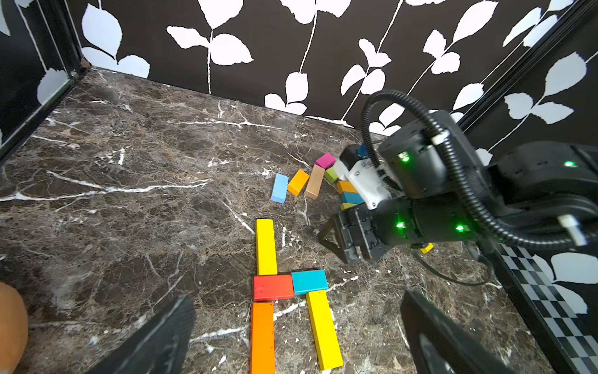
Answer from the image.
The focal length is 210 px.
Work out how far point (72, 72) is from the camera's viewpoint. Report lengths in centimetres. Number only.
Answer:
48.0
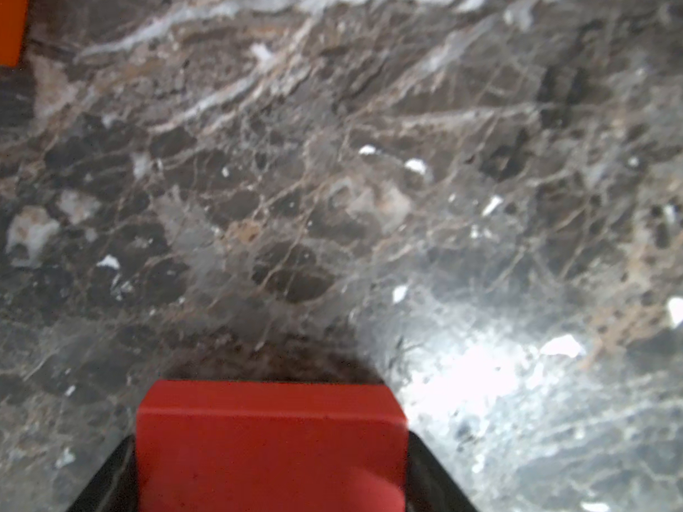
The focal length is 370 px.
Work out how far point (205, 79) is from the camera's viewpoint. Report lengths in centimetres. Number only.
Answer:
8.6
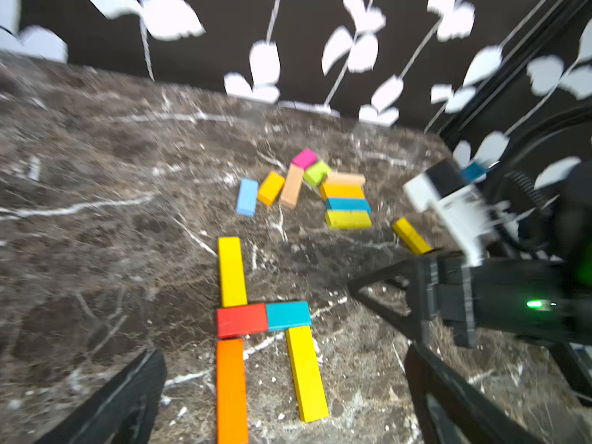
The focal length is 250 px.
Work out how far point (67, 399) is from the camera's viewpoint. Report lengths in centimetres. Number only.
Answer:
22.0
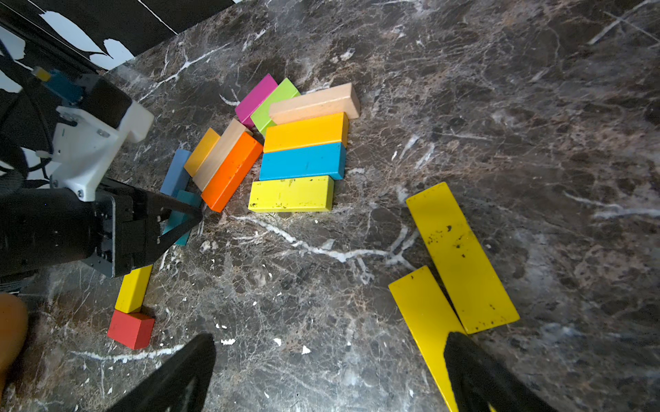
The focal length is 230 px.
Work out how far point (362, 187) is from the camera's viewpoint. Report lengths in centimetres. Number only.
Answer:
20.8
